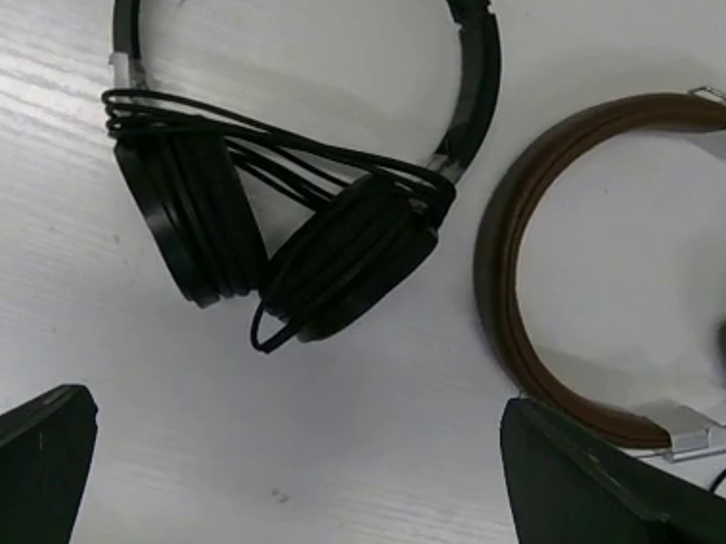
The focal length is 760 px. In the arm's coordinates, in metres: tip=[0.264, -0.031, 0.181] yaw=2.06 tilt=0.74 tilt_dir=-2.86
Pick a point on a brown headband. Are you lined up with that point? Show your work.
Brown headband: at (675, 113)
Spot straight below the gripper: (232, 296)
Offset right in the picture ~ 0.175 m
Offset up in the picture ~ 0.077 m
Picture right, in the arm's axes = (cos(yaw), sin(yaw)) = (cos(2.06), sin(2.06)) = (-0.470, 0.883)
Picture up, in the arm's axes = (-sin(yaw), cos(yaw)) = (-0.883, -0.470)
Move = offset right * picture right + offset up * picture up = 0.175 * (-0.470, 0.883) + 0.077 * (-0.883, -0.470) = (-0.150, 0.118) m
New position = tip + move = (0.264, -0.031) + (-0.150, 0.118) = (0.114, 0.087) m
Length of the move = sqrt((-0.150)**2 + 0.118**2) = 0.191 m
Lined up (within 0.02 m)? 0.191 >= 0.02, so no
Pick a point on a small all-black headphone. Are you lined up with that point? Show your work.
Small all-black headphone: at (372, 228)
Spot straight below the gripper: (232, 296)
Offset right in the picture ~ 0.043 m
Offset up in the picture ~ 0.032 m
Picture right, in the arm's axes = (cos(yaw), sin(yaw)) = (cos(2.06), sin(2.06)) = (-0.470, 0.883)
Picture up, in the arm's axes = (-sin(yaw), cos(yaw)) = (-0.883, -0.470)
Move = offset right * picture right + offset up * picture up = 0.043 * (-0.470, 0.883) + 0.032 * (-0.883, -0.470) = (-0.048, 0.023) m
New position = tip + move = (0.264, -0.031) + (-0.048, 0.023) = (0.216, -0.008) m
Length of the move = sqrt((-0.048)**2 + 0.023**2) = 0.053 m
Lined up (within 0.02 m)? 0.053 >= 0.02, so no
